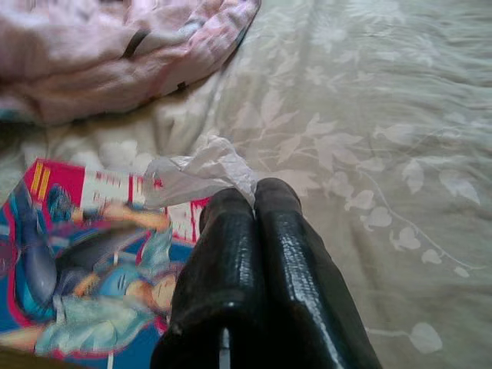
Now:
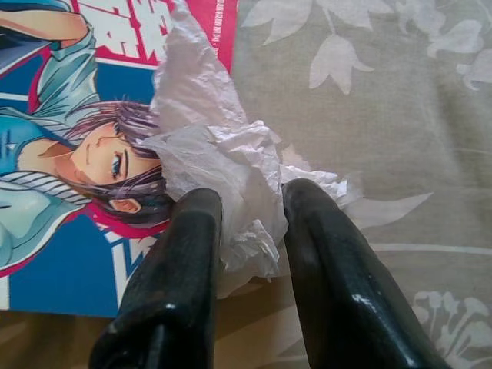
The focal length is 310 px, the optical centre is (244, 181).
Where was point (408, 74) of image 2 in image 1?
[331, 221]
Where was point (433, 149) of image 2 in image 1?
[347, 265]
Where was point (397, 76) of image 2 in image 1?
[324, 222]
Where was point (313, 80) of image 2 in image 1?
hidden
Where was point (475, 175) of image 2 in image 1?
[374, 281]
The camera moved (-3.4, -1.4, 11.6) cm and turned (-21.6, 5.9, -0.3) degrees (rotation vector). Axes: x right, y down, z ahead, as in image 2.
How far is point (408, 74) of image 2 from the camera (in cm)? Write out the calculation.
Same point in image 1: (331, 221)
Lens distortion: small
Without the rotation = (331, 221) rotated by (21.6, -5.9, 0.3) degrees = (299, 103)
Shift in x = 299 - 408 = -109 px
Pixels from centre = 299 - 244 = 55 px
Depth = (focal length * move right - pixels from centre * move ahead) / shift = (310 * (-3.4) - 55 * 11.6) / (-109) = (-1054 - 638) / (-109) = -1692 / (-109) = 15.5 cm
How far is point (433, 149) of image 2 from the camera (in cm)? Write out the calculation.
Same point in image 1: (347, 265)
Lens distortion: small
Without the rotation = (347, 265) rotated by (21.6, -5.9, 0.3) degrees = (310, 146)
Shift in x = 310 - 433 = -123 px
Pixels from centre = 310 - 244 = 66 px
Depth = (focal length * move right - pixels from centre * move ahead) / shift = (310 * (-3.4) - 66 * 11.6) / (-123) = (-1054 - 765.6) / (-123) = -1819.6 / (-123) = 14.8 cm
